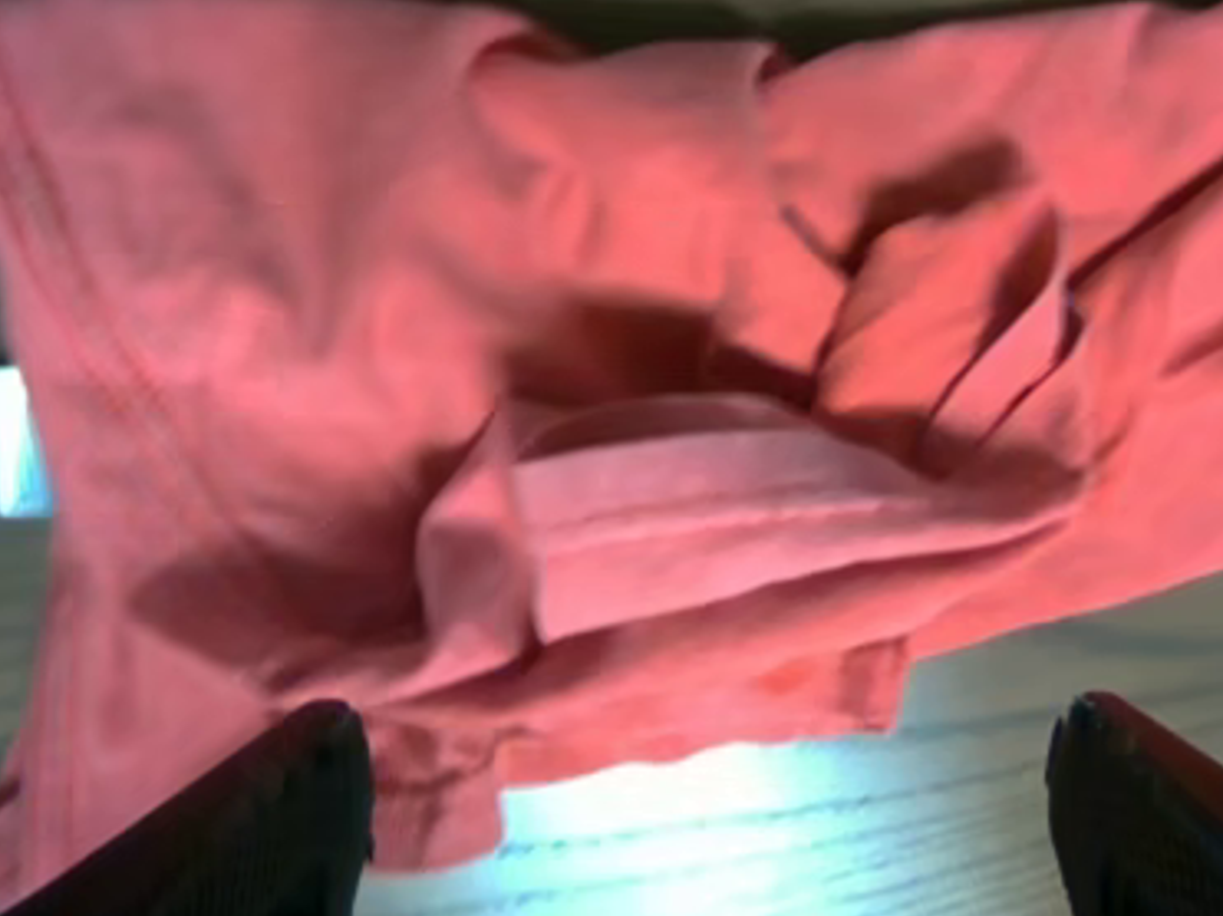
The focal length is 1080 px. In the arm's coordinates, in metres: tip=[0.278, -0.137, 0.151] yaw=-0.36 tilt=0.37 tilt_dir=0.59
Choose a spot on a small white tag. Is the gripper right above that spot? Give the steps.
Small white tag: at (21, 489)
Spot straight below the gripper: (572, 450)
Offset right in the image ≈ -0.115 m
Offset up in the image ≈ -0.012 m
Image right, in the arm's axes = (cos(yaw), sin(yaw)) = (cos(-0.36), sin(-0.36)) = (0.936, -0.352)
Image up, in the arm's axes = (-sin(yaw), cos(yaw)) = (0.352, 0.936)
Move = offset right * image right + offset up * image up = -0.115 * (0.936, -0.352) + (-0.012) * (0.352, 0.936) = (-0.112, 0.029) m
Target = tip + move = (0.278, -0.137) + (-0.112, 0.029) = (0.166, -0.108) m
Distance to move = sqrt((-0.112)^2 + 0.029^2) = 0.116 m
Lined up (within 0.02 m)? 0.116 >= 0.02, so no
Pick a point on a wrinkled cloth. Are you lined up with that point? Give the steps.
Wrinkled cloth: at (627, 387)
Spot straight below the gripper: (572, 450)
Offset right in the image ≈ 0.015 m
Offset up in the image ≈ 0.008 m
Image right, in the arm's axes = (cos(yaw), sin(yaw)) = (cos(-0.36), sin(-0.36)) = (0.936, -0.352)
Image up, in the arm's axes = (-sin(yaw), cos(yaw)) = (0.352, 0.936)
Move = offset right * image right + offset up * image up = 0.015 * (0.936, -0.352) + 0.008 * (0.352, 0.936) = (0.017, 0.002) m
Target = tip + move = (0.278, -0.137) + (0.017, 0.002) = (0.295, -0.135) m
Distance to move = sqrt(0.017^2 + 0.002^2) = 0.017 m
Lined up (within 0.02 m)? 0.017 < 0.02, so yes
